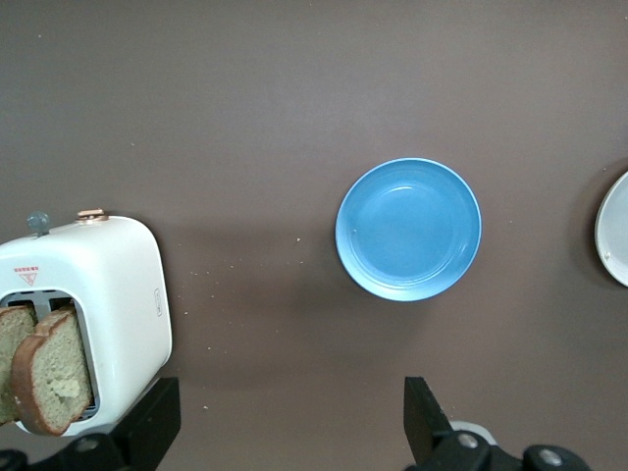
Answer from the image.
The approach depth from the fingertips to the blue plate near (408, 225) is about 371 mm.
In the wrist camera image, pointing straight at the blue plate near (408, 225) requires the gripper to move up.
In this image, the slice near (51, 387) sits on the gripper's left.
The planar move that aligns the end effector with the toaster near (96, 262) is 218 mm to the left and 19 mm up.
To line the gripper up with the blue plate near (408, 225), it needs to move 137 mm to the right.
